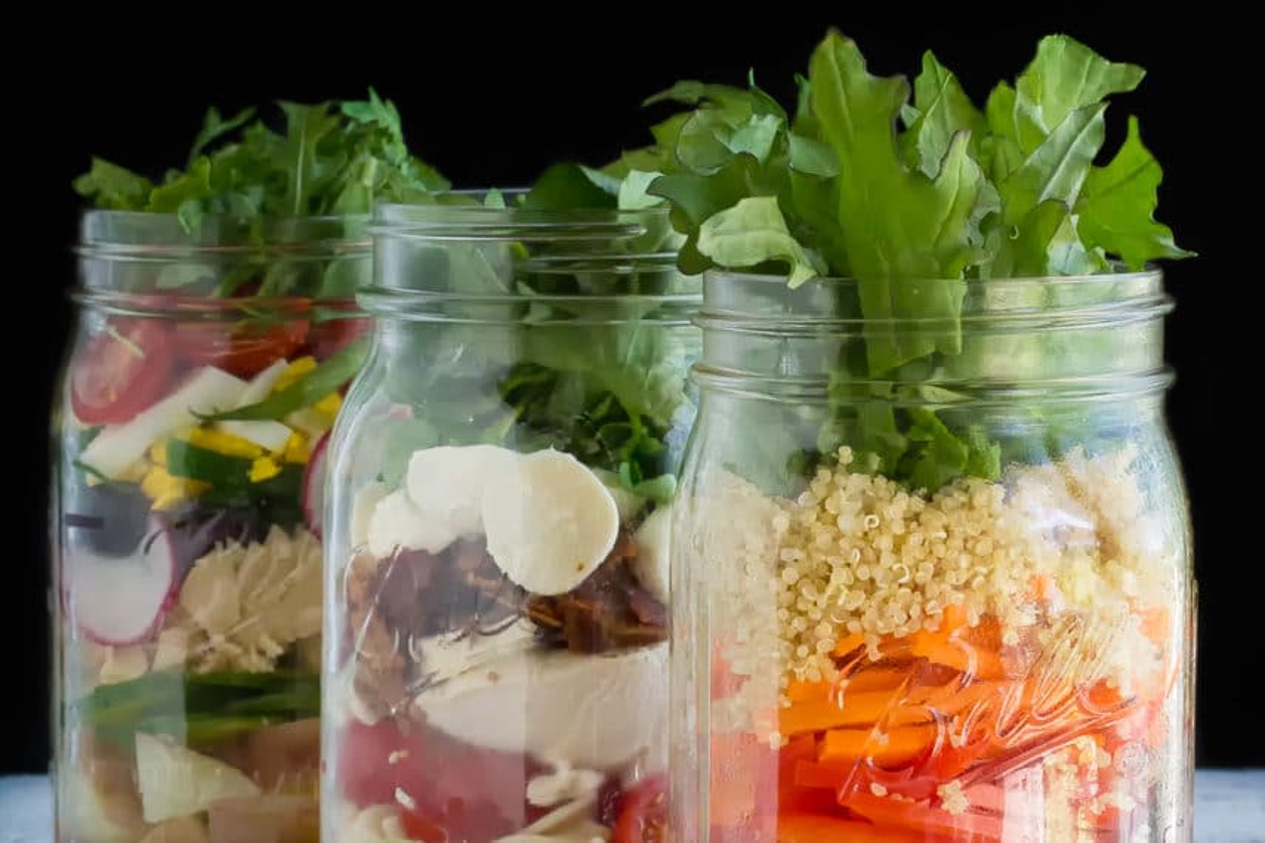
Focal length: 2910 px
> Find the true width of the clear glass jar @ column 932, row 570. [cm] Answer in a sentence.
For the clear glass jar @ column 932, row 570, the width is 9.7 centimetres.
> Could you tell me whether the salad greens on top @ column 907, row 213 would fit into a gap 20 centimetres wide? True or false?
true
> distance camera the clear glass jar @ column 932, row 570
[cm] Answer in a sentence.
The image puts the clear glass jar @ column 932, row 570 at a depth of 53.4 centimetres.
